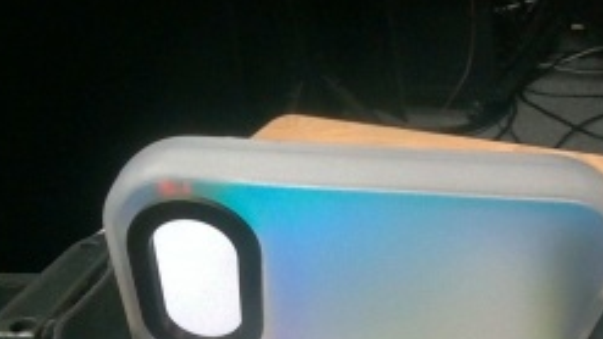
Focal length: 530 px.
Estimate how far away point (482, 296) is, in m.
0.07
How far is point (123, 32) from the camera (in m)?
1.19
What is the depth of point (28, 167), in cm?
105.6
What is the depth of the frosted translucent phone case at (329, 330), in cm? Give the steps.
Real size ≈ 6.7 cm
Opposite edges: (130, 330), (589, 330)
Size in the image = 589 − 130 = 459 px
Depth = focal length × real size / size in the image = 530 × 6.7 / 459 = 7.7 cm
